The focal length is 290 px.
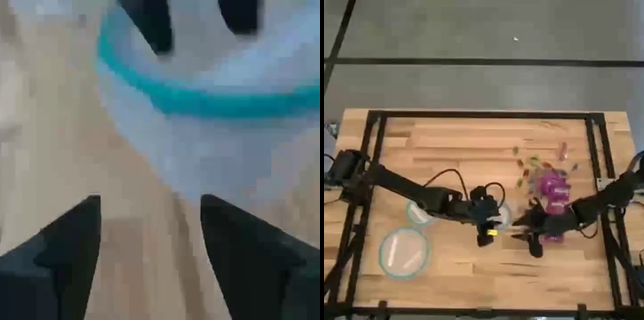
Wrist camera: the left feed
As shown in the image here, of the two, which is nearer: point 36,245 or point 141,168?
point 36,245

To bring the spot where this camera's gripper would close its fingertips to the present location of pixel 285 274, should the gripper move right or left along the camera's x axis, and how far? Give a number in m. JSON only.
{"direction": "right", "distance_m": 0.027}

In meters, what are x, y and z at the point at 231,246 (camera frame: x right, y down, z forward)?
(0.020, 0.025, 0.085)

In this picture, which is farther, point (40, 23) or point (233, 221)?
point (40, 23)

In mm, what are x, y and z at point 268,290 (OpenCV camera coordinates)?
(25, 30, 69)

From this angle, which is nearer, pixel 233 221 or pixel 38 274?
pixel 38 274

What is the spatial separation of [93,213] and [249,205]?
0.310 ft

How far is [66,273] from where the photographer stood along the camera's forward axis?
0.059m

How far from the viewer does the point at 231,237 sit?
8.5cm

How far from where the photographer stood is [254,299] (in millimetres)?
75

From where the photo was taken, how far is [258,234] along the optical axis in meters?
0.076

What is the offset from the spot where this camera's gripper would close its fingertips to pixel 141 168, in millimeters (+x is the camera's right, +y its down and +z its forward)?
(-11, -14, 63)

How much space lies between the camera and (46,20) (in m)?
0.322

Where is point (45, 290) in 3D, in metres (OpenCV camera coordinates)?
(-0.020, 0.023, 0.049)

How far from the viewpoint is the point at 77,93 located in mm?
227

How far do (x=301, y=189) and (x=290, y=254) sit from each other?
0.101 m

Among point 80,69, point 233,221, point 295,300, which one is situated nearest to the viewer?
point 295,300

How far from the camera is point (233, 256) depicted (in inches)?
3.32

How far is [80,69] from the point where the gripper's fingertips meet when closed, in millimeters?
183

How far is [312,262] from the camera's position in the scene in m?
0.063

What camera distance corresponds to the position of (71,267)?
0.205 feet

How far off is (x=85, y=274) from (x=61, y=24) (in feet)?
1.015

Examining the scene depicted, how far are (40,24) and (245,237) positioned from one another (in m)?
0.336

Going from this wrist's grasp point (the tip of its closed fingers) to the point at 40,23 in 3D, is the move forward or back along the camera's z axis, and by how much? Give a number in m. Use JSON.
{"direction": "forward", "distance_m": 0.207}

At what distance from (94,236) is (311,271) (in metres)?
0.055

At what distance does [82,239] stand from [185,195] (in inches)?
3.71

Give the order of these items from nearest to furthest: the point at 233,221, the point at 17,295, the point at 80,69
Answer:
the point at 17,295 → the point at 233,221 → the point at 80,69
